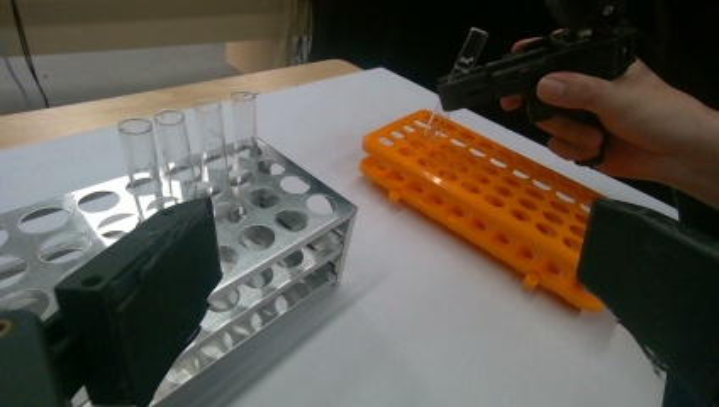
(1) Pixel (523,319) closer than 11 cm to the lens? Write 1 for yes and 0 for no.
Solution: 0
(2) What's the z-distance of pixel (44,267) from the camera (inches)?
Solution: It's 6.1 in away.
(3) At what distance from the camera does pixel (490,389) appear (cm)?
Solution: It's about 23.0 cm away.
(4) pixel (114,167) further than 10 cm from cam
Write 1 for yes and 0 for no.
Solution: 1
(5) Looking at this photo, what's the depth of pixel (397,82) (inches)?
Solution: I'd estimate 24.1 in.
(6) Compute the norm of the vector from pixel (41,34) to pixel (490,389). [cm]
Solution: Just about 161.0 cm.
